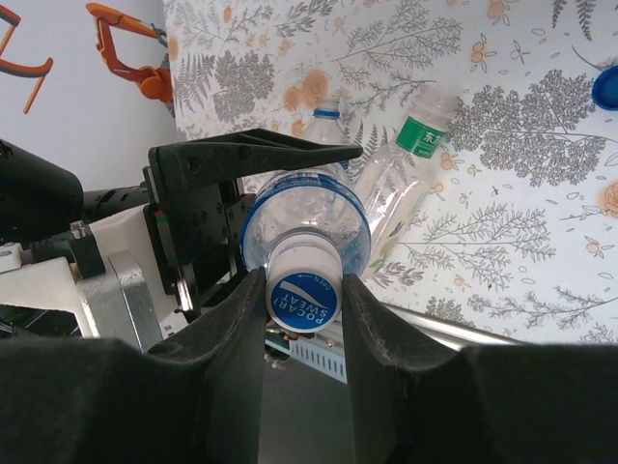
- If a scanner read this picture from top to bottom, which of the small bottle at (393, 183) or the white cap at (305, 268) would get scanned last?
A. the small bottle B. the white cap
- B
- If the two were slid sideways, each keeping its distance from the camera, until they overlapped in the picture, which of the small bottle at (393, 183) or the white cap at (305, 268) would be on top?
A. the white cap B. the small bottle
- A
